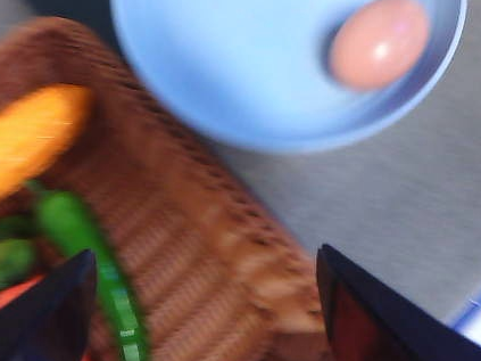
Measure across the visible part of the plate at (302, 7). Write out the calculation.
True size ~ 19.2 cm
Edge pixels: (112, 7), (465, 7)
Size in pixels = 465 - 112 = 353 px
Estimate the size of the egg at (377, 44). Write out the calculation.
True size ~ 5.8 cm
Edge pixels: (340, 82), (418, 4)
Size in pixels = sqrt((418 - 340)**2 + (82 - 4)**2) = 110 px
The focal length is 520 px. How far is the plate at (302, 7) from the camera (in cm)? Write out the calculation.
Depth = focal length * true size / size in pixels = 520 * 19.2 / 353 = 28.3 cm
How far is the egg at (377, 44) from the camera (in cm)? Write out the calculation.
Depth = focal length * true size / size in pixels = 520 * 5.8 / 110 = 27.4 cm
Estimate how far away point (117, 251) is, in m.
0.357
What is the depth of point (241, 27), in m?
0.310
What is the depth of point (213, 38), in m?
0.308
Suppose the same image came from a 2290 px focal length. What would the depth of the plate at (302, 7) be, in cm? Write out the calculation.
Depth = focal length * true size / size in pixels = 2290 * 19.2 / 353 = 124.6 cm
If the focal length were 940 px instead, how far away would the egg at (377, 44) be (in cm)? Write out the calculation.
Depth = focal length * true size / size in pixels = 940 * 5.8 / 110 = 49.6 cm
